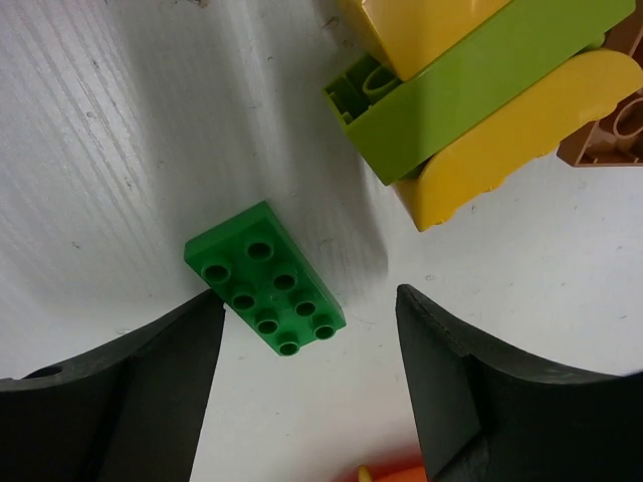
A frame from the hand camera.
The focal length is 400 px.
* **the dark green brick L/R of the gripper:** left
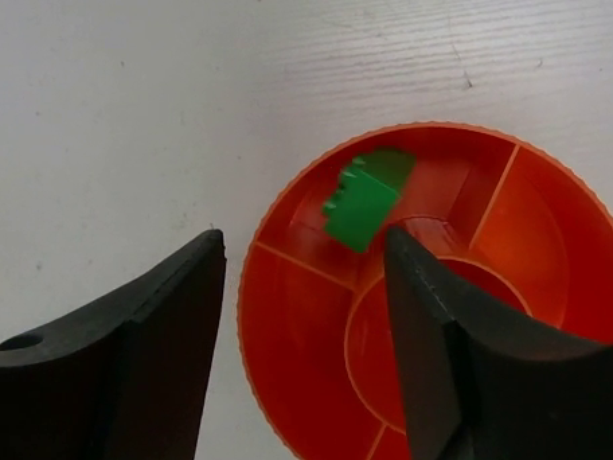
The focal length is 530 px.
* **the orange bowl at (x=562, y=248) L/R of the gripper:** right
